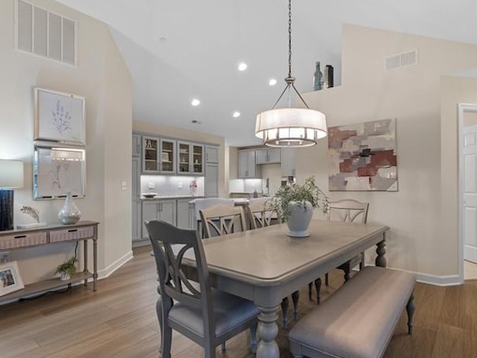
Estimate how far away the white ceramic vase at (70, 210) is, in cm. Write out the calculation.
Opposite edges: (69, 192), (69, 224)
True size ≈ 34.2 cm
Size in pixels = 224 − 192 = 32 px
Focal length ≈ 290 px
Depth = focal length × true size / size in pixels = 290 × 34.2 / 32 = 309.9 cm
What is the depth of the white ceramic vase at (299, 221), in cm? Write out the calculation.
Opposite edges: (299, 201), (299, 237)
True size ≈ 28.0 cm
Size in pixels = 237 − 201 = 36 px
Depth = focal length × true size / size in pixels = 290 × 28.0 / 36 = 225.6 cm
